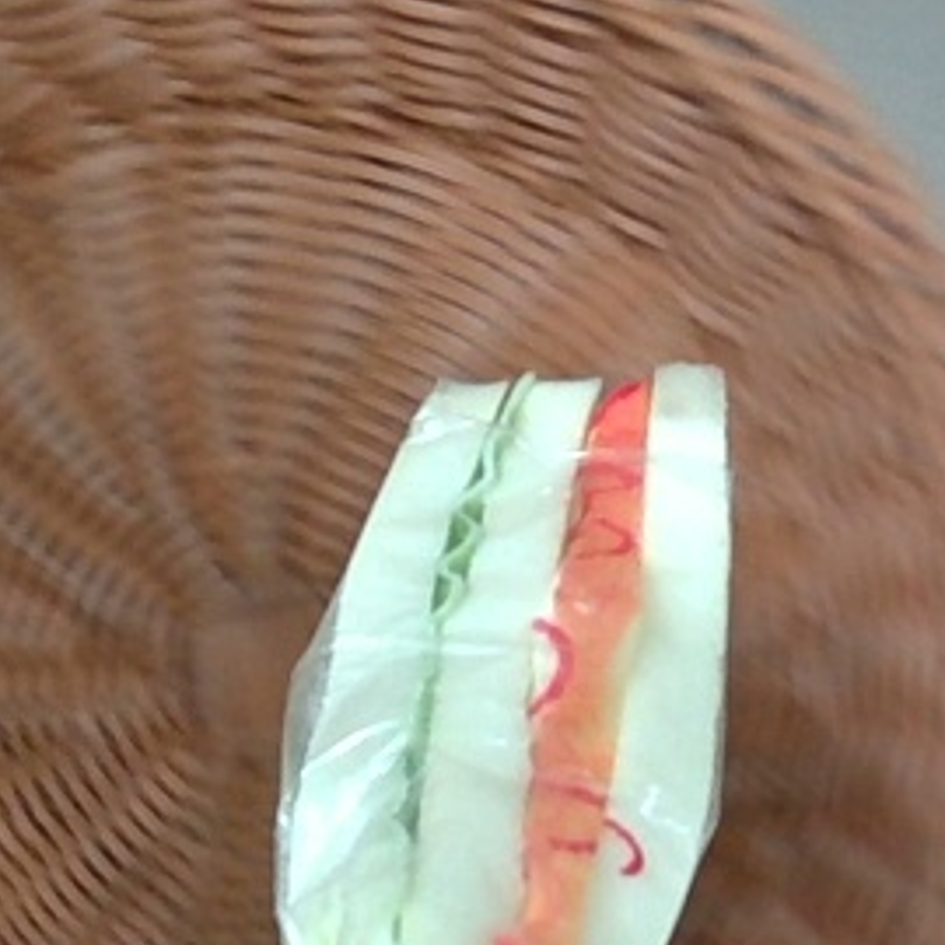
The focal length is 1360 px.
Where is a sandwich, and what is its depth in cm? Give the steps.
Location: (509, 831)
Opposite edges: (279, 913), (666, 939)
Span in the image = sqrt((666 - 279)**2 + (939 - 913)**2) = 388 px
True span ~ 3.9 cm
Depth = focal length * true span / span in the image = 1360 * 3.9 / 388 = 13.7 cm
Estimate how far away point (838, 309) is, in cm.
23.3
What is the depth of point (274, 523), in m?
0.276
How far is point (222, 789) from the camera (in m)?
0.286
